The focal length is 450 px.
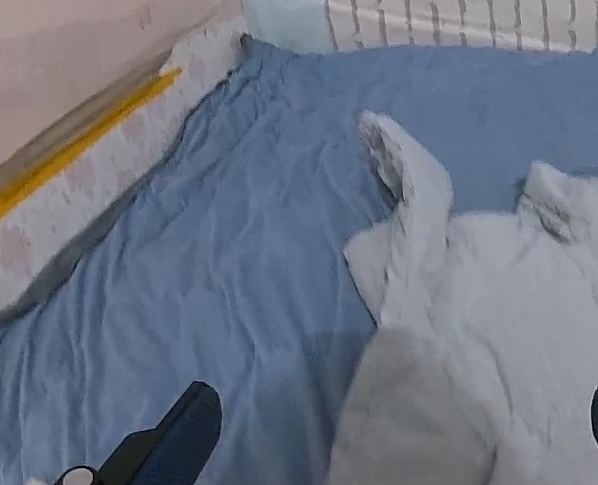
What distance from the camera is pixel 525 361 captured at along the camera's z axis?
1.057 feet

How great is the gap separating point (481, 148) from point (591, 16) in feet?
2.016

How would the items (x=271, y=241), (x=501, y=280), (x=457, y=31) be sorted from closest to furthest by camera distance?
1. (x=501, y=280)
2. (x=271, y=241)
3. (x=457, y=31)

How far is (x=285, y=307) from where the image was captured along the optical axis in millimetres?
509

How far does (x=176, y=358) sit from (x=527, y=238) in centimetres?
40.6

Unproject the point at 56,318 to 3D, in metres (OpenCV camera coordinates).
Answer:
(-0.362, 0.103, 0.595)

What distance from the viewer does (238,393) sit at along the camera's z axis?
43.5 centimetres

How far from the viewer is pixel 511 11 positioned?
0.951 m

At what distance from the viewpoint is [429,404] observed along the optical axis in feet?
1.024

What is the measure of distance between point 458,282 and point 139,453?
0.366m

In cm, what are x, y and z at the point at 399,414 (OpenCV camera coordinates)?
(6.9, 12.4, 30.6)

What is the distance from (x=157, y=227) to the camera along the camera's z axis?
0.700m

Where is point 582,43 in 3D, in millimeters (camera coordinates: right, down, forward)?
(700, -536, 927)

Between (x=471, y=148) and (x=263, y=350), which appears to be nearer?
(x=263, y=350)

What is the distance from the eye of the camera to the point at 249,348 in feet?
1.554

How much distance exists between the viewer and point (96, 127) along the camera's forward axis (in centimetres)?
80.7

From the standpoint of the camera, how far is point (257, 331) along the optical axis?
48.7 centimetres

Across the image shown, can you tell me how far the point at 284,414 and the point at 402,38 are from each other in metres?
1.044

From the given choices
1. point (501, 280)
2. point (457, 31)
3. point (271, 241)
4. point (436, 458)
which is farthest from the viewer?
point (457, 31)

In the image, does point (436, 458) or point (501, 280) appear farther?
point (501, 280)

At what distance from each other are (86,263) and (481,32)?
1.039 metres

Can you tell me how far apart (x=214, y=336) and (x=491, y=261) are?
1.013 ft

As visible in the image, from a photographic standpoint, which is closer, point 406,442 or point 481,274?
point 406,442
